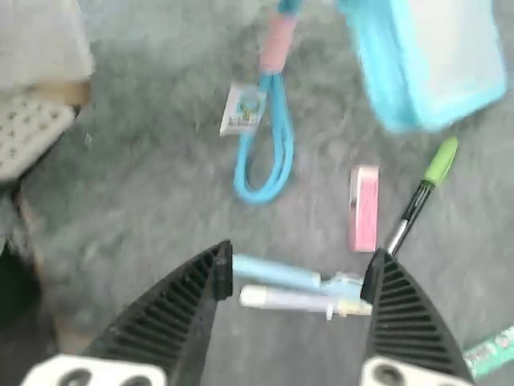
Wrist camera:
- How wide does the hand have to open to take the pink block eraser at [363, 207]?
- That'd be about 20 mm.
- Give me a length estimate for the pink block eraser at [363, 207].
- Maybe 63 mm.
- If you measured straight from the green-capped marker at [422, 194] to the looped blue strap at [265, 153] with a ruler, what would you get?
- It's about 129 mm.
